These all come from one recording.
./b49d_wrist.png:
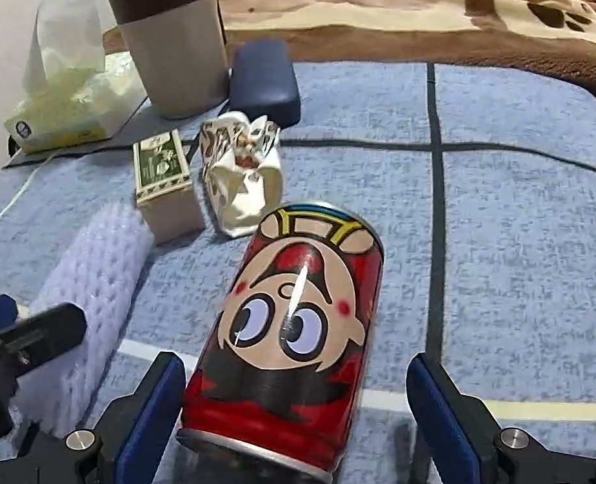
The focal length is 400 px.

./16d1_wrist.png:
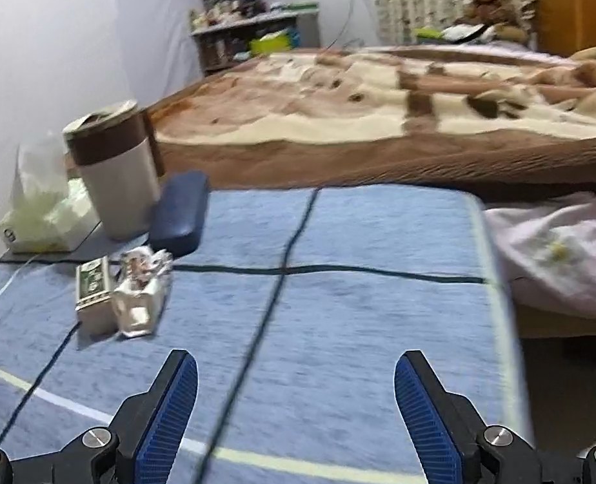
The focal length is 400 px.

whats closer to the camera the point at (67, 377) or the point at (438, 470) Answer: the point at (438, 470)
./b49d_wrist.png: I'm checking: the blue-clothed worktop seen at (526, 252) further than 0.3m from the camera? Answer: no
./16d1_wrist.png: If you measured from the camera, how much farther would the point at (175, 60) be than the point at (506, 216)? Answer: 1.629m
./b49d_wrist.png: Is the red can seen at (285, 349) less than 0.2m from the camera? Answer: yes
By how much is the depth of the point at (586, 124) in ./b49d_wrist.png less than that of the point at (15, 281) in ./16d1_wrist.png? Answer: 0.141m
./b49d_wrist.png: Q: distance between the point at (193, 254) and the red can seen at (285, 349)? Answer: 0.108m
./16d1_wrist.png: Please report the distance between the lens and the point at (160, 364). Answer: 0.245m
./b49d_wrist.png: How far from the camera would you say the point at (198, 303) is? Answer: 0.171m
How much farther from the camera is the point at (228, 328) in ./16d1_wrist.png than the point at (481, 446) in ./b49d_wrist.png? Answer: 0.199m
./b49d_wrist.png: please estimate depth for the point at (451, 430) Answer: 0.076m
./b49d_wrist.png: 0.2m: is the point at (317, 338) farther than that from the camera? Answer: no
